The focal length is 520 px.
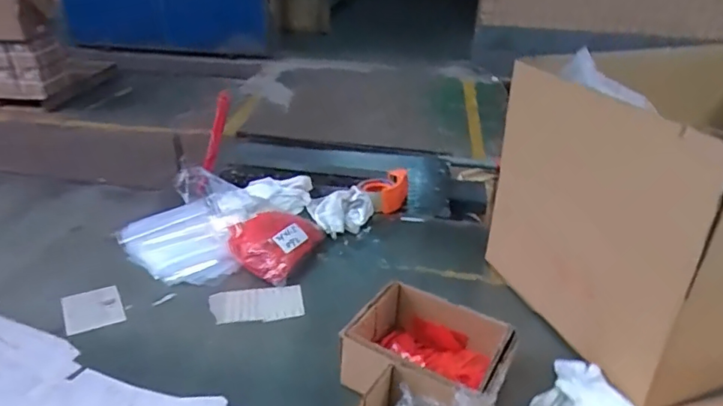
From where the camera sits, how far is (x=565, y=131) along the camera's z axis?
789mm

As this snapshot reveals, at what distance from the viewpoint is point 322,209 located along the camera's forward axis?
1.082 m

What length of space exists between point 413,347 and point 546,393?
18.9 centimetres

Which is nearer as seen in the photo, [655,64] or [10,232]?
[655,64]

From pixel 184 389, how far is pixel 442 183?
2.741 feet

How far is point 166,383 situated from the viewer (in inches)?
28.48

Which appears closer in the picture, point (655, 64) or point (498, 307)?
point (498, 307)

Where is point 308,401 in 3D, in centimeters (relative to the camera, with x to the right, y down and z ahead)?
(-7.1, 26.6, 69.4)

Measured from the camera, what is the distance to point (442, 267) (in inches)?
38.58

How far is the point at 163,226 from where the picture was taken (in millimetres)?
1034

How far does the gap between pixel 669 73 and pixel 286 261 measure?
0.834 m

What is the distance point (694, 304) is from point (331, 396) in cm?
46.3

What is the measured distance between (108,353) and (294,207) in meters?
0.466

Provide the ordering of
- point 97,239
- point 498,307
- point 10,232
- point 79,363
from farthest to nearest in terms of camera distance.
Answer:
point 10,232
point 97,239
point 498,307
point 79,363

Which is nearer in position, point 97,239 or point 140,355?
point 140,355

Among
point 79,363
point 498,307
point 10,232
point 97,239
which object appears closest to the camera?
point 79,363

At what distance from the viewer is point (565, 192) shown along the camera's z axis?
82.1cm

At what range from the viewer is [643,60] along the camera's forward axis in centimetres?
101.6

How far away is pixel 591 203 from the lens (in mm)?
780

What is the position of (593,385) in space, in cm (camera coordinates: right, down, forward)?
(32.4, 25.5, 72.6)

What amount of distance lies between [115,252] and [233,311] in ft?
1.004

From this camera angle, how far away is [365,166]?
143.3 centimetres

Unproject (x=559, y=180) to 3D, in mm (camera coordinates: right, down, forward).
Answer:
(314, -36, 827)
